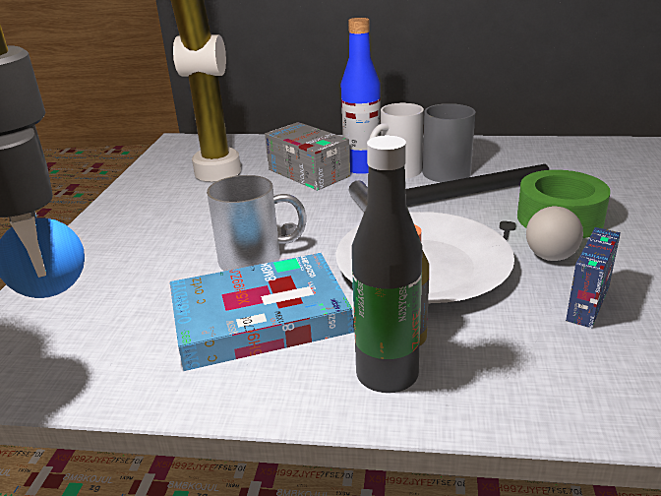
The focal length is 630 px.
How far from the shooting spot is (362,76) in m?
0.93

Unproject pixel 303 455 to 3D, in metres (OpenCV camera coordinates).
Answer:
(-0.023, 0.177, 0.535)

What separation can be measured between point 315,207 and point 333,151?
0.332 feet

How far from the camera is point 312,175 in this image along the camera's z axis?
95.0 cm

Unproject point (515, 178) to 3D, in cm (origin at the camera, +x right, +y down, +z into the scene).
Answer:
(27.5, -10.3, 92.0)

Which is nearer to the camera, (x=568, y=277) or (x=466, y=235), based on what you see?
(x=568, y=277)

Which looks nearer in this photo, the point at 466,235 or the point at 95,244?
the point at 466,235

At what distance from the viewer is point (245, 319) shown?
63.0 cm

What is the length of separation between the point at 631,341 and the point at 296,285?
13.66 inches

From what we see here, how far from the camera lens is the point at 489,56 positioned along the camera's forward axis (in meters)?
1.15

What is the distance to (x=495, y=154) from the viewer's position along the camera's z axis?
1.05 m

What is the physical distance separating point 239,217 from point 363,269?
248mm

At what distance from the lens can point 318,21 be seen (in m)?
1.17

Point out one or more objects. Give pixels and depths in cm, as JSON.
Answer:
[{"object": "mug", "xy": [448, 142], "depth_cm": 92.6}, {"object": "bottle", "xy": [359, 95], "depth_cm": 94.0}, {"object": "ball", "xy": [554, 233], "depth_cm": 71.3}]

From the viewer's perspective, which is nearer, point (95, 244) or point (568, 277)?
point (568, 277)

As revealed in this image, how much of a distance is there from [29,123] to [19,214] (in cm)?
6.6

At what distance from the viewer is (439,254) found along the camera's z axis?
0.77 m

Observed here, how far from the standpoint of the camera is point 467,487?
5.014 feet
